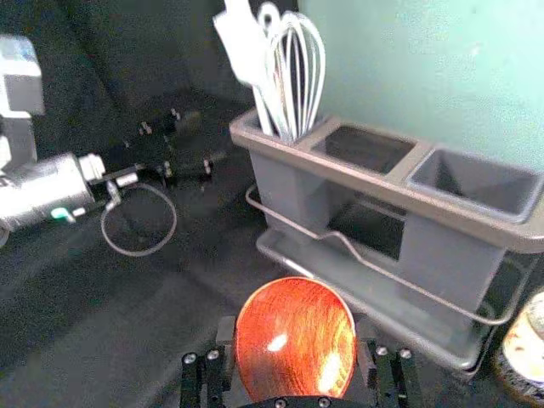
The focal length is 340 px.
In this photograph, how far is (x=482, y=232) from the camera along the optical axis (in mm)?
177

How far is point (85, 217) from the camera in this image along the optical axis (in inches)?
19.26

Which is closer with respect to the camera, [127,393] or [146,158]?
[127,393]

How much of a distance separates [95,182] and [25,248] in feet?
0.706

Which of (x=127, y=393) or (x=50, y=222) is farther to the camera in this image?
(x=50, y=222)

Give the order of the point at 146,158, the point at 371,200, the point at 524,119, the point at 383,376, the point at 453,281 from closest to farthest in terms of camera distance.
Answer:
the point at 383,376
the point at 453,281
the point at 146,158
the point at 371,200
the point at 524,119

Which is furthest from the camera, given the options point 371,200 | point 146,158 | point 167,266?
point 371,200

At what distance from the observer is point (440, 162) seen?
229 mm

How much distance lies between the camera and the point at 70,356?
341 millimetres

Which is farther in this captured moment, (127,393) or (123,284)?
(123,284)

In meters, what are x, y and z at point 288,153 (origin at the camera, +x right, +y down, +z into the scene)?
(0.013, -0.039, 0.253)

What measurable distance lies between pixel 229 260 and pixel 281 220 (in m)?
0.108

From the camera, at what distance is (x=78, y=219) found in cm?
48.7

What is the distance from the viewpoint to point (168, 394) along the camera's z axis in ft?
0.976

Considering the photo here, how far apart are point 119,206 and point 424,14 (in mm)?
662

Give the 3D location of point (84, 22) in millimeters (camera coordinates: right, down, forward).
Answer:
(-359, -351, 638)

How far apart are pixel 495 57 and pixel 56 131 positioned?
856 millimetres

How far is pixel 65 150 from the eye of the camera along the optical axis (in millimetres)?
686

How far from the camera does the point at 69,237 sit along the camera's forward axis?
1.530ft

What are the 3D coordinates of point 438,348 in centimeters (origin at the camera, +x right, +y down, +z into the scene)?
(13.5, 11.6, 26.8)

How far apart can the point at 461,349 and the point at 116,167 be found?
1.206 ft

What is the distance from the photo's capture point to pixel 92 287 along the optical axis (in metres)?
0.398

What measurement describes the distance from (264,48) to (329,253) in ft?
0.732
